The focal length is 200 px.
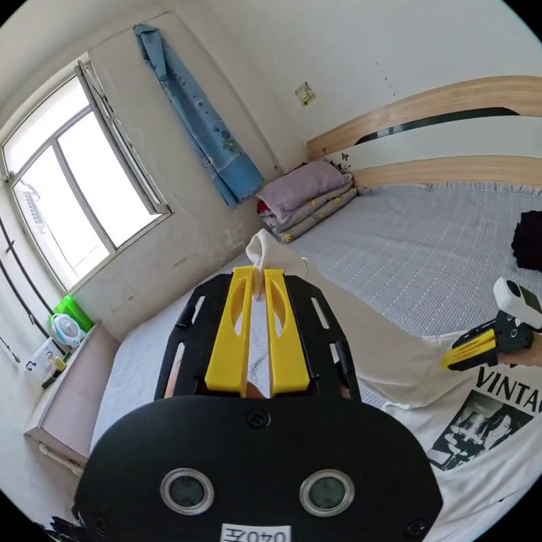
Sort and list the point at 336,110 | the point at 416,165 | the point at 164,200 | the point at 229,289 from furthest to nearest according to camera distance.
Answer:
the point at 164,200, the point at 336,110, the point at 416,165, the point at 229,289

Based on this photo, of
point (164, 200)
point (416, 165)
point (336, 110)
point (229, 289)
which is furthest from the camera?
point (164, 200)

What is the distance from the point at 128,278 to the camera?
1367 mm

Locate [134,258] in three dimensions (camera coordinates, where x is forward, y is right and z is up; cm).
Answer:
(135.8, -108.9, 8.7)

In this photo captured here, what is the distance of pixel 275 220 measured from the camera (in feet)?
4.221

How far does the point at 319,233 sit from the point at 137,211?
145.3cm

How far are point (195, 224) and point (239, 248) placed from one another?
0.422 m

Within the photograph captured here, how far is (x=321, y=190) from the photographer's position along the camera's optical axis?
4.182ft

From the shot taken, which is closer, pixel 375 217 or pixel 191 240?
pixel 375 217

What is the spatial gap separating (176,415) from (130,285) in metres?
1.746

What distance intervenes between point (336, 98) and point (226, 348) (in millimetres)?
1527

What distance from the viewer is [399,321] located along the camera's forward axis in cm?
46.3

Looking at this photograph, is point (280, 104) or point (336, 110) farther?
point (280, 104)

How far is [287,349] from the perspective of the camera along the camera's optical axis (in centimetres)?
7.4

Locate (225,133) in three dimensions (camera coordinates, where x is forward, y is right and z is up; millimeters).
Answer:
(1252, -333, 1029)

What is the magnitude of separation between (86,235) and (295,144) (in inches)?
80.08

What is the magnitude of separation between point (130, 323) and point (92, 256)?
0.708m

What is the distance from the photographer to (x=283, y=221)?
4.129ft

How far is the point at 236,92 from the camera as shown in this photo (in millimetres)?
1222

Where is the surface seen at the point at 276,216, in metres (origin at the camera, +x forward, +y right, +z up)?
(1.286, 0.039, 0.360)

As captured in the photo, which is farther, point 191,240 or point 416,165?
point 191,240

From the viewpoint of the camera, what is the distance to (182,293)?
1.563 meters

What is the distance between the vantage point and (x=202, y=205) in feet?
4.808
